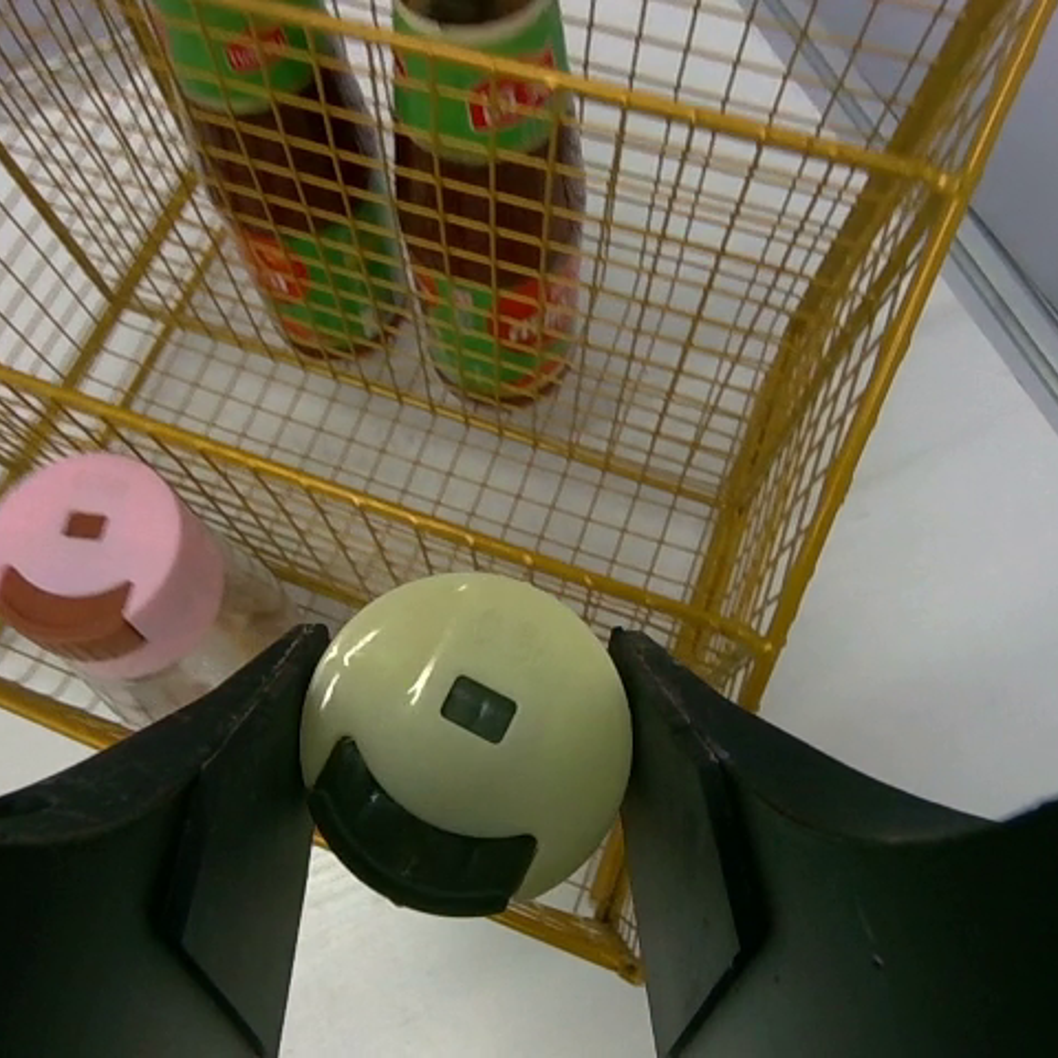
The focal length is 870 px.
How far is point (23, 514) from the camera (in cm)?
19.3
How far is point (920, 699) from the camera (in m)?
0.310
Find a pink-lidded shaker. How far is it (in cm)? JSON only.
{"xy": [102, 578], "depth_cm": 18.7}
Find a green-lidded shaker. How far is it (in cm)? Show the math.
Location: (470, 739)
Edge pixels: (466, 574), (466, 915)
Apparent span = 915 - 574 = 341 px
Physical span ≈ 4.8 cm
Depth = focal length × physical span / apparent span = 870 × 4.8 / 341 = 12.2 cm
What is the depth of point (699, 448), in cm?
31.2
